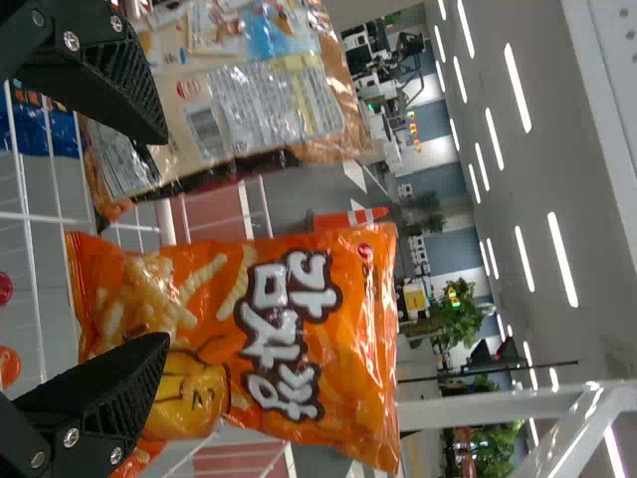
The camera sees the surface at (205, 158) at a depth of 27.3 cm.
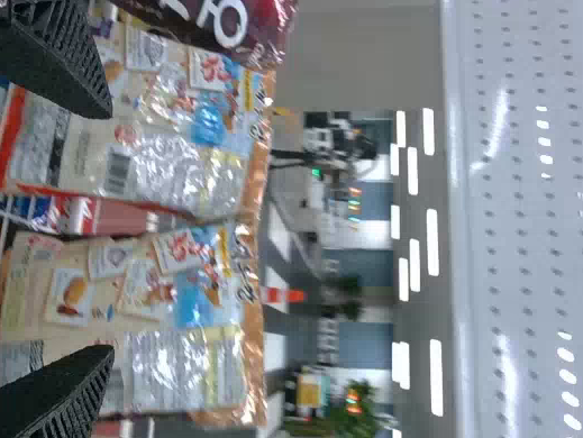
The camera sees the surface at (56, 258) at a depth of 31.7 cm.
